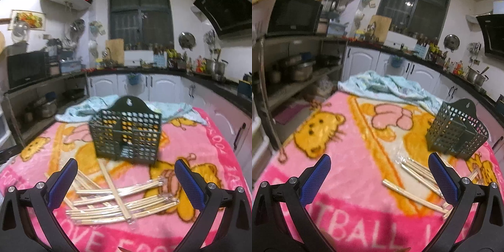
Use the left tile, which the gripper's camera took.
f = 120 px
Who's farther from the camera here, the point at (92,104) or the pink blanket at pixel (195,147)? the point at (92,104)
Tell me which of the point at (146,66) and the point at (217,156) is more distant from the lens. the point at (146,66)
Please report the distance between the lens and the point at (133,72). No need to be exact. 139 cm
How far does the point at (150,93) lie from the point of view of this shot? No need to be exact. 148 cm
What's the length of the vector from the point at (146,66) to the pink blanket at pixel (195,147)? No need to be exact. 160 cm
